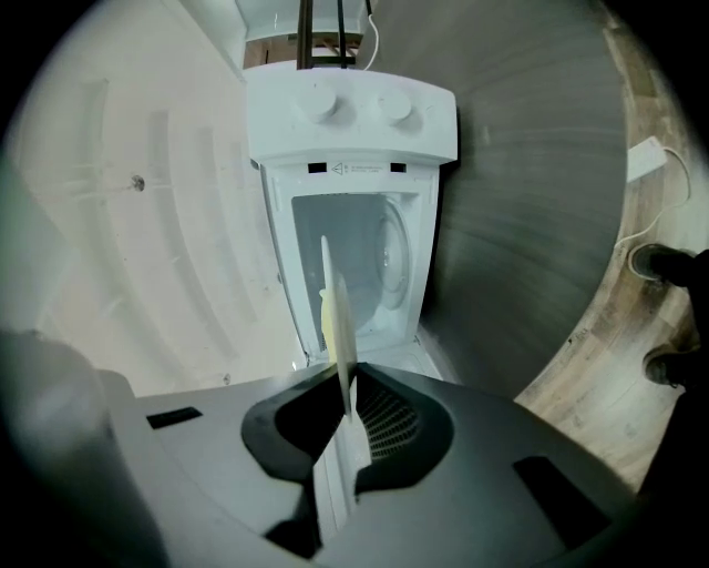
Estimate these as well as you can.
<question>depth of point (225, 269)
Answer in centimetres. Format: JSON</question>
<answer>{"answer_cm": 374}</answer>
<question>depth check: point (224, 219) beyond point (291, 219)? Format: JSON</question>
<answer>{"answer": true}</answer>
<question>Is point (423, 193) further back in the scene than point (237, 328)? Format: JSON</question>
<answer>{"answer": false}</answer>
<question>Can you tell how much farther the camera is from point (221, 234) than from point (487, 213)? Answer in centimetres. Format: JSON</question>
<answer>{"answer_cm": 340}</answer>
